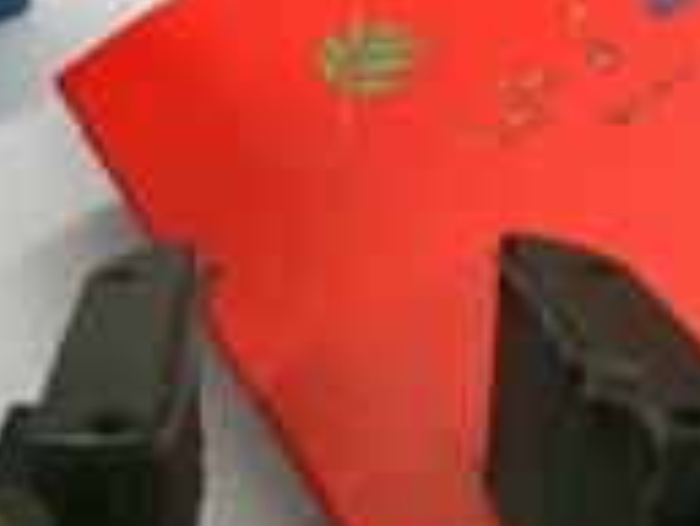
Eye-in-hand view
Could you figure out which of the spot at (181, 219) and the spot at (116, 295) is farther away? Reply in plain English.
That would be the spot at (181, 219).
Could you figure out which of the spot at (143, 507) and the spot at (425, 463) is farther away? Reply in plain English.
That would be the spot at (425, 463).
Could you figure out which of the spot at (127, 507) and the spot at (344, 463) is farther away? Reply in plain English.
That would be the spot at (344, 463).
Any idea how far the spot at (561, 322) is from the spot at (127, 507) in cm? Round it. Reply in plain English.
Best guess: 4 centimetres.
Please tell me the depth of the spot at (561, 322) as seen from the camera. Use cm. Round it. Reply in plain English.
Looks like 9 centimetres.
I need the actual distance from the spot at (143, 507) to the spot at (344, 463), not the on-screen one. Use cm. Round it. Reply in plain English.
Roughly 4 centimetres.
